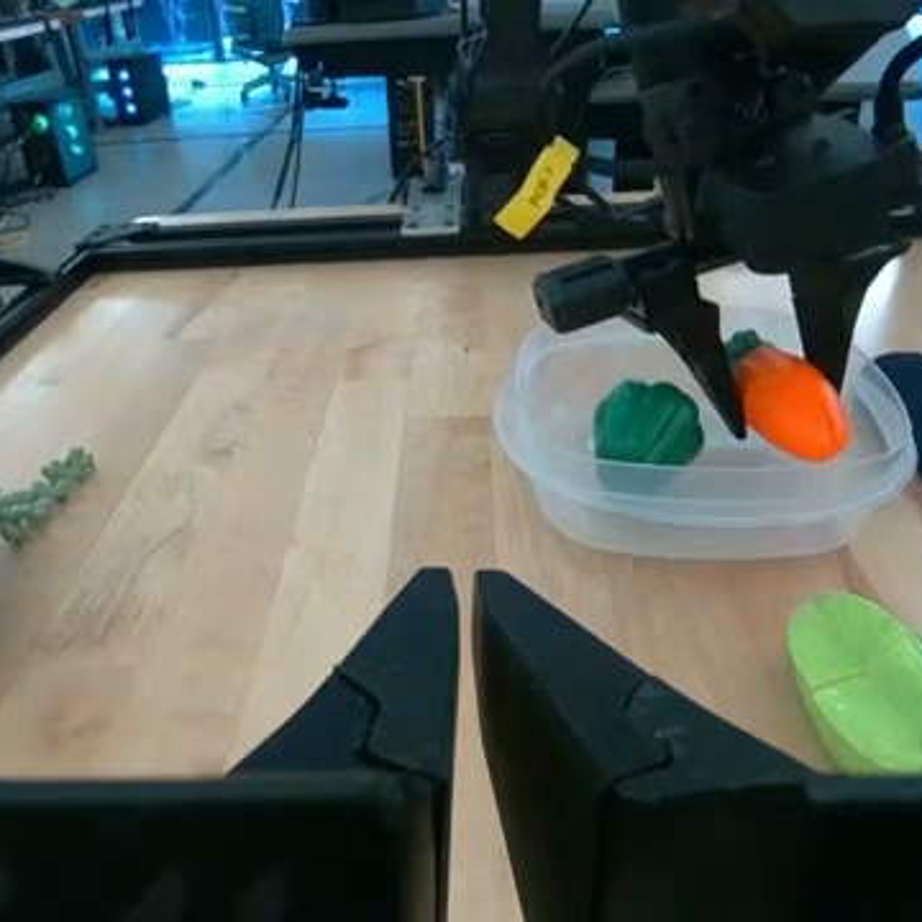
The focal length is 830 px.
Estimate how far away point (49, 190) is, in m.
4.409
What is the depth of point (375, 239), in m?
0.722
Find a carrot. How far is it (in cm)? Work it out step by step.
Location: (787, 395)
Edges: (751, 428), (813, 367)
Size in the image = sqrt((813 - 751)^2 + (428 - 367)^2) = 87 px
Physical size ≈ 3.6 cm
Depth = focal length * physical size / size in the image = 830 * 3.6 / 87 = 34.3 cm
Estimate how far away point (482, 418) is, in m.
0.470
